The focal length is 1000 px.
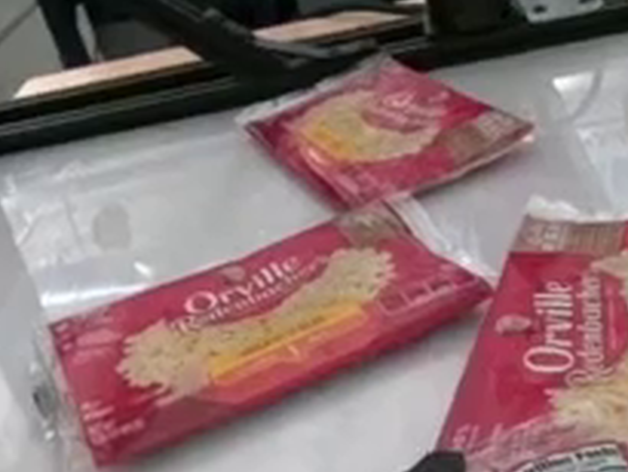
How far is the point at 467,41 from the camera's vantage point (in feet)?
2.086

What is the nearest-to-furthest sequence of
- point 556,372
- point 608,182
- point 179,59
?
point 556,372 < point 608,182 < point 179,59

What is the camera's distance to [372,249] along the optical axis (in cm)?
42.6

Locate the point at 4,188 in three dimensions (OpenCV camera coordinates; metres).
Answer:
(-0.179, -0.026, 0.630)

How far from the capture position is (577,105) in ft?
1.773

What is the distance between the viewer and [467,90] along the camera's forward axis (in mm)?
598

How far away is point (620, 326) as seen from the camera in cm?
33.1

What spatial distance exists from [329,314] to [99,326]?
9.7 cm

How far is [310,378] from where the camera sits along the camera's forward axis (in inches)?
14.21

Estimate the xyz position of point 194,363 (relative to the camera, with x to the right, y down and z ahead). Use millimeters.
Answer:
(-43, 48, 383)

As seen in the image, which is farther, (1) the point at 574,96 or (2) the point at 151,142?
(2) the point at 151,142

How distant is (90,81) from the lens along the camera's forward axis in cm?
75.7

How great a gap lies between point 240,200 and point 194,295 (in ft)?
0.378

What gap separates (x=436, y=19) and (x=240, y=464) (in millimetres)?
392

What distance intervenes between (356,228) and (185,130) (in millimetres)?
232

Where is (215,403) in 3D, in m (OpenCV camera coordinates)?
(-0.033, 0.059, 0.358)

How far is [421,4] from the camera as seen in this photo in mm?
721

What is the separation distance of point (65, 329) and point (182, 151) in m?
0.216

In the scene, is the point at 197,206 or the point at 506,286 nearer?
the point at 506,286

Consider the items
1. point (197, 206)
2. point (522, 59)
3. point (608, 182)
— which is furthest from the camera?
point (522, 59)

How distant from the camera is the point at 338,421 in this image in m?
0.348

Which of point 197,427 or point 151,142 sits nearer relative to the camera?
point 197,427

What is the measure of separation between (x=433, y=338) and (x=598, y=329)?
0.229 ft
